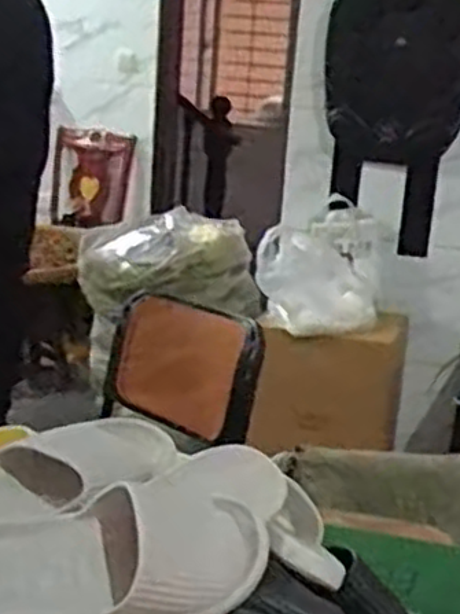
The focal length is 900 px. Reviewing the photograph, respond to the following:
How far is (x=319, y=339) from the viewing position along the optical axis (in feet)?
7.936

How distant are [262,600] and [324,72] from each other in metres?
2.091

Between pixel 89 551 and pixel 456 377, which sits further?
pixel 456 377

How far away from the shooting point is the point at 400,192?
8.830ft

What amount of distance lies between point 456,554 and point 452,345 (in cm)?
158.2

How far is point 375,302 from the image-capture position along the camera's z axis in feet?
8.428

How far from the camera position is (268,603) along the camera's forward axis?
29.37 inches

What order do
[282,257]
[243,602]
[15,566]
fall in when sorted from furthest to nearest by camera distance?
[282,257] > [243,602] > [15,566]

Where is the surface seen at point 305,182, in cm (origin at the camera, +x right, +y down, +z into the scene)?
(23.0, -37.6, 275.2)

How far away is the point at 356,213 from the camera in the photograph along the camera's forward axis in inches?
104.49

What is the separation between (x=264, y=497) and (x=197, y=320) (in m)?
1.502

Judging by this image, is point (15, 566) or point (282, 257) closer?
point (15, 566)

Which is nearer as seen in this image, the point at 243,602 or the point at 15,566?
the point at 15,566

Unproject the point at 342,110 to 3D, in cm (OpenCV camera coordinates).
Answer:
(32.6, -56.3, 262.6)

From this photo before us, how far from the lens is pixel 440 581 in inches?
40.52

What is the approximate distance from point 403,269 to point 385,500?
1.368m

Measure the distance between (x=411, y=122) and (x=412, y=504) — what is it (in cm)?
155.7

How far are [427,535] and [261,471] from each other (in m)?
0.384

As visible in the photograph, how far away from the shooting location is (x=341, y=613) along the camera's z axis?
0.782 metres

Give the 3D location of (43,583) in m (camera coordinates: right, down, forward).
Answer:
(-0.137, 0.203, 0.657)

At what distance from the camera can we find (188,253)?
2603 millimetres

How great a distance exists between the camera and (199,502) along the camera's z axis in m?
0.782

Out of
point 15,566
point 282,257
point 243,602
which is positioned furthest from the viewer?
point 282,257
